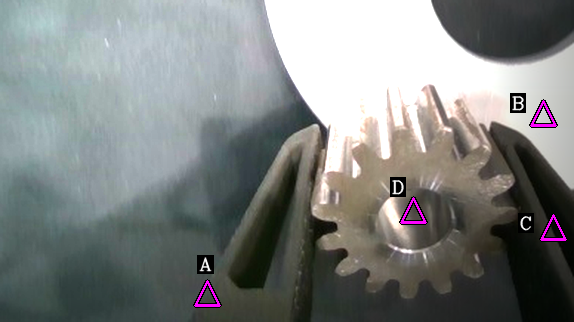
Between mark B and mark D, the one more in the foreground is mark D.
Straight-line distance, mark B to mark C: 6 centimeters.
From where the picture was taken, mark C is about 8 centimeters away.
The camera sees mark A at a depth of 8 centimeters.
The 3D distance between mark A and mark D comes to 4 centimeters.
